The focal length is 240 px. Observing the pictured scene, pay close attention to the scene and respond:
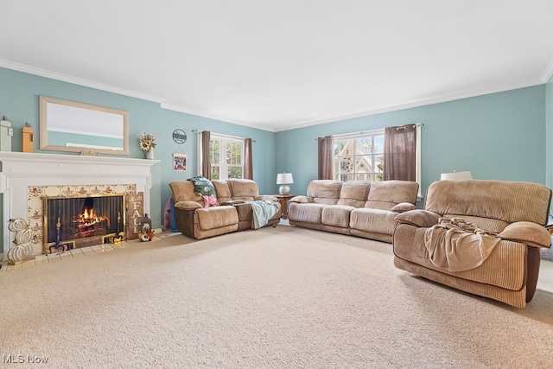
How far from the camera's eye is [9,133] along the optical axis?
10.2ft

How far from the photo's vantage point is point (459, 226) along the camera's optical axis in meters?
2.39

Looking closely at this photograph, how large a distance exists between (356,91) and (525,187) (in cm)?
260

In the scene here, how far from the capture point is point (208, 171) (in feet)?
17.8

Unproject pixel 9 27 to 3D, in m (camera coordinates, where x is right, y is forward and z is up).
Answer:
(-2.64, 2.39, 1.55)

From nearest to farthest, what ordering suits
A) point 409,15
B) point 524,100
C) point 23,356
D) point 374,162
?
point 23,356, point 409,15, point 524,100, point 374,162

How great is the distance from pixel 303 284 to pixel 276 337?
2.69ft

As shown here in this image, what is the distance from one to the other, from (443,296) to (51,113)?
5268mm

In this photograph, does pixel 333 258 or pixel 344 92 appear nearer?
pixel 333 258

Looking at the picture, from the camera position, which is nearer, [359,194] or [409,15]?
[409,15]

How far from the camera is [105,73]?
3.45m

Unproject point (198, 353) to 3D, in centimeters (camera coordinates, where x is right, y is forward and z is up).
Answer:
(-45, 140, -97)

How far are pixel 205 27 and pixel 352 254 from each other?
3143mm

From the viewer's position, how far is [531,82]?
3639 millimetres

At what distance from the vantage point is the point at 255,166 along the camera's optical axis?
667cm

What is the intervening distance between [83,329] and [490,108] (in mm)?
5782

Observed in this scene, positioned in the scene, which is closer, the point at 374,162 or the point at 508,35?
the point at 508,35

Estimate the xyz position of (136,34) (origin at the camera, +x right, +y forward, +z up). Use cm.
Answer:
(-144, 250, 155)

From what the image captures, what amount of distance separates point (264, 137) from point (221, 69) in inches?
146

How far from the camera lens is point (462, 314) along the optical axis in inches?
71.6

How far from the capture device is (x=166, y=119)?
4.81 meters

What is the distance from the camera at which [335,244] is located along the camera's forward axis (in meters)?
3.76

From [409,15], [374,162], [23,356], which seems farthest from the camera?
[374,162]
